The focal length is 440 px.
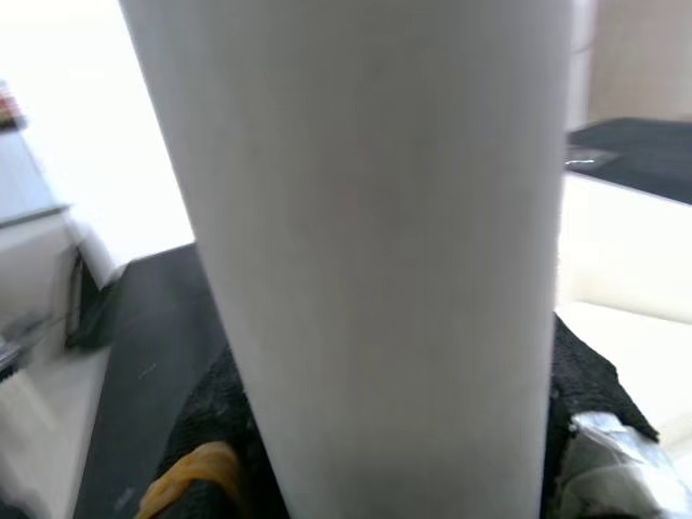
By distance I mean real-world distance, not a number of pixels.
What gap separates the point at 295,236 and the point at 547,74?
0.03 meters

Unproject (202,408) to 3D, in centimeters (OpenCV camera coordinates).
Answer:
(-2.1, 2.3, 6.5)

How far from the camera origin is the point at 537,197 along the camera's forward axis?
0.05 m

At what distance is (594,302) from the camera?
0.33 metres

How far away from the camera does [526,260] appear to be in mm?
50

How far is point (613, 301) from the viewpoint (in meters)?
0.32

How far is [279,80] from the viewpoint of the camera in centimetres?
4.0

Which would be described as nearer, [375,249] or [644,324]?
[375,249]

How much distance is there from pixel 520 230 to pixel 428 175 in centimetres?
1.3

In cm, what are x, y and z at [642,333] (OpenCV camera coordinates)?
(19.9, 5.3, 29.3)

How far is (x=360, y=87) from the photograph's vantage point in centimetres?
3.9

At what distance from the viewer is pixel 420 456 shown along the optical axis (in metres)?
0.06

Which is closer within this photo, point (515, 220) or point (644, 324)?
point (515, 220)

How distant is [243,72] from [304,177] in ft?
0.04

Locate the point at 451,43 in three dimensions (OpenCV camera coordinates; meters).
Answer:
(0.009, -0.019, 0.038)

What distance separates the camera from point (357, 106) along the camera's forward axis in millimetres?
40

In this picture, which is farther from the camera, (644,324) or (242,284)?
(644,324)

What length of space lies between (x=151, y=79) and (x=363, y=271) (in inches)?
1.22

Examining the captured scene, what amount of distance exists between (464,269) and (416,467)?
28 millimetres

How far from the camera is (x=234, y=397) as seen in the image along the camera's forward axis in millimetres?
66
